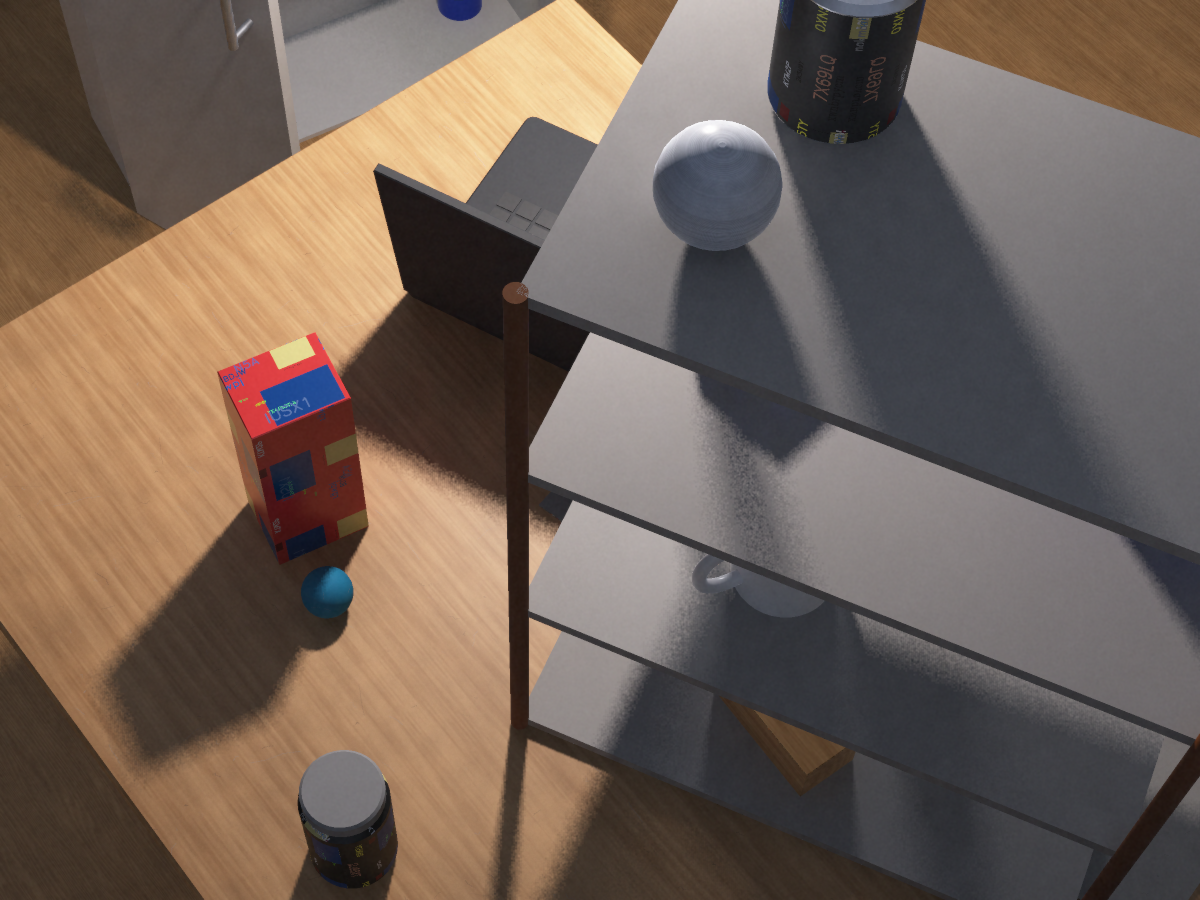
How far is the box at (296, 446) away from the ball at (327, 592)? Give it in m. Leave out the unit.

0.14

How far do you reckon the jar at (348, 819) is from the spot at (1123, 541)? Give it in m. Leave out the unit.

0.54

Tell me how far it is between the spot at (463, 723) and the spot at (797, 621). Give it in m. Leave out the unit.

0.30

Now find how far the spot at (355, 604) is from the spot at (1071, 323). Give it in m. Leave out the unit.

0.71

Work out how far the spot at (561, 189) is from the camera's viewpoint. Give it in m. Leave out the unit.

1.82

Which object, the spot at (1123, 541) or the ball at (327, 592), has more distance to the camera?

ball at (327, 592)

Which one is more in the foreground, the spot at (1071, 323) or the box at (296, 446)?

spot at (1071, 323)

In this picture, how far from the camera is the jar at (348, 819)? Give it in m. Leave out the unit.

1.42

